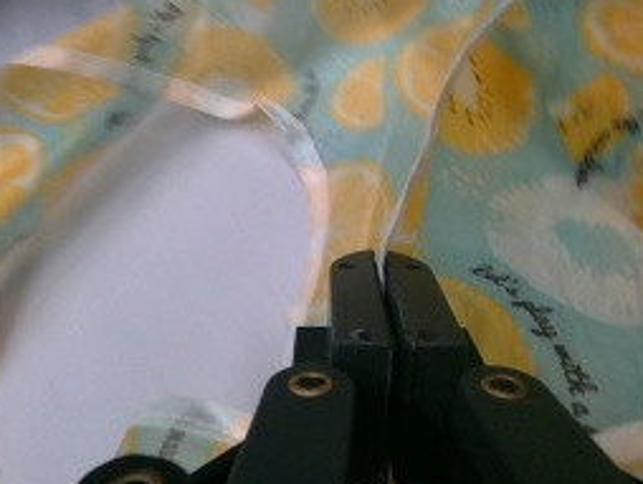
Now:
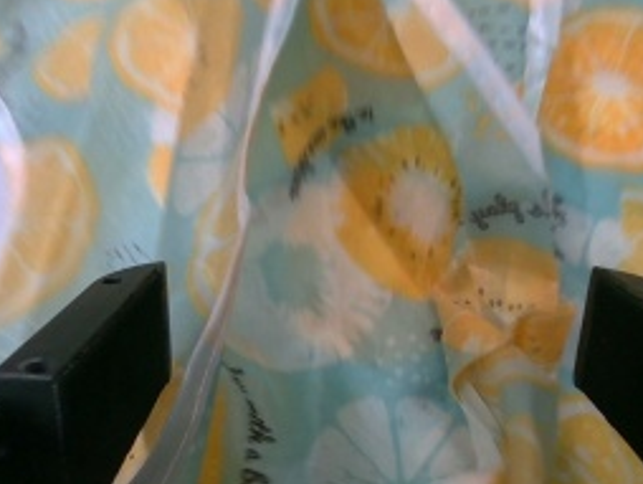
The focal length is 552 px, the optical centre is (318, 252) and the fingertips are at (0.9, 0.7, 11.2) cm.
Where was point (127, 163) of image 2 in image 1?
[421, 175]
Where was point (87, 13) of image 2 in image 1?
[369, 57]
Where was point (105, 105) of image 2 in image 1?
[397, 129]
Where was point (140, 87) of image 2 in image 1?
[425, 112]
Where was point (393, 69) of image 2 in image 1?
out of view
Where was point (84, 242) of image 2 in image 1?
[393, 241]
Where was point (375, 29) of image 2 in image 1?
out of view
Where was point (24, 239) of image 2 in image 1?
[339, 243]
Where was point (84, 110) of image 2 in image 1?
[382, 135]
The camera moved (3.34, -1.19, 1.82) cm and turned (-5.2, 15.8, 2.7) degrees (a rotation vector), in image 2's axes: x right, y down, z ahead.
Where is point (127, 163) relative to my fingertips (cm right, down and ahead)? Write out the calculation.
Same point in image 1: (421, 175)
Lens distortion: small
Corrected for the turn = (421, 175) rotated by (5.2, -15.8, -2.7) degrees = (263, 123)
Shift in x = 263 − 127 = 136 px
Pixels from centre = 263 − 318 = -55 px
Depth = (focal length × move right − pixels from centre × move ahead) ÷ shift = (552 × 3.34 − (-55) × 1.82) ÷ 136 = (1843.68 − (-100.1)) ÷ 136 = 1943.78 ÷ 136 = 14.3 cm
Right of the camera = (x − centre x) × depth ÷ focal length = (127 − 318) × 14.3 ÷ 552 = -4.9 cm
Down from the camera = (y − centre y) × depth ÷ focal length = (163 − 252) × 14.3 ÷ 552 = -2.3 cm
From the fingertips = (right, down, depth) − fingertips = (-4.9, -2.3, 14.3) − (0.9, 0.7, 11.2) = (-5.8, -3.0, 3.1) cm
Is that point where the fingertips would close? no
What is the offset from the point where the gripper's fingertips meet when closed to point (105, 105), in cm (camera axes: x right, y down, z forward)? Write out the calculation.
Same point in image 1: (397, 129)
Lens distortion: small
Corrected for the turn = (397, 129) rotated by (5.2, -15.8, -2.7) degrees = (237, 75)
Shift in x = 237 − 105 = 132 px
Pixels from centre = 237 − 318 = -81 px
Depth = (focal length × move right − pixels from centre × move ahead) ÷ shift = (552 × 3.34 − (-81) × 1.82) ÷ 132 = (1843.68 − (-147.42)) ÷ 132 = 1991.1 ÷ 132 = 15.1 cm
Right of the camera = (x − centre x) × depth ÷ focal length = (105 − 318) × 15.1 ÷ 552 = -5.8 cm
Down from the camera = (y − centre y) × depth ÷ focal length = (105 − 252) × 15.1 ÷ 552 = -4.0 cm
From the fingertips = (right, down, depth) − fingertips = (-5.8, -4.0, 15.1) − (0.9, 0.7, 11.2) = (-6.7, -4.7, 3.9) cm
Is that point where the fingertips would close? no
